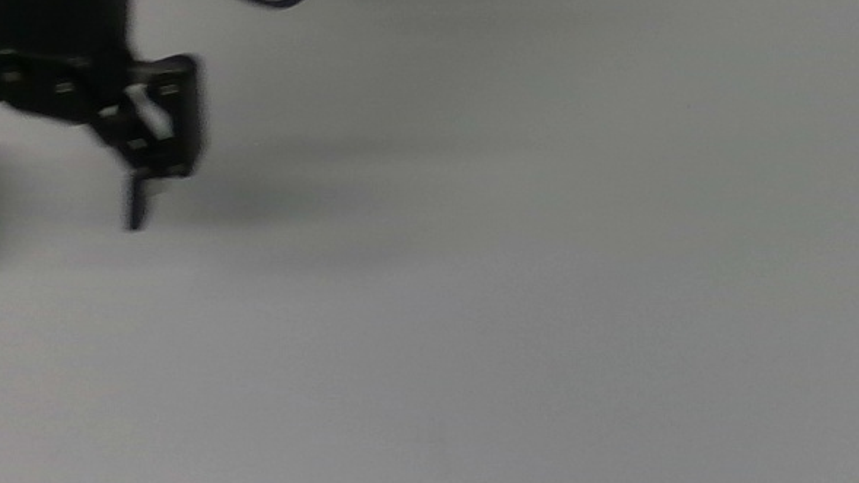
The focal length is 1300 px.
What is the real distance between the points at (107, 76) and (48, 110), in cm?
4.0
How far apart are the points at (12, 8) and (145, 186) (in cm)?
12.5
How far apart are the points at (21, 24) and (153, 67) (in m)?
0.070
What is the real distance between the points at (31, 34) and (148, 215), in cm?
12.9
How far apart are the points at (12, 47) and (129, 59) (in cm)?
6.1
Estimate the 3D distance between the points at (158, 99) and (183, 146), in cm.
2.8
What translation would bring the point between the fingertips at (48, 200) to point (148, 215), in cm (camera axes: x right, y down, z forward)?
5.5, 0.7, -1.1
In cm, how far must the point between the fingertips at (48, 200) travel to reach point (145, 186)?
6.2
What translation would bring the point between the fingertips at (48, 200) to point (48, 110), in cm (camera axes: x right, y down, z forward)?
1.6, -4.7, -4.6
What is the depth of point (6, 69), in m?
0.621
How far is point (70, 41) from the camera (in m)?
0.594
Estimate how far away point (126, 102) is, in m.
0.662
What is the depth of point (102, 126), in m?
0.637
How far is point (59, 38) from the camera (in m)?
0.592
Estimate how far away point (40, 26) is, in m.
0.586
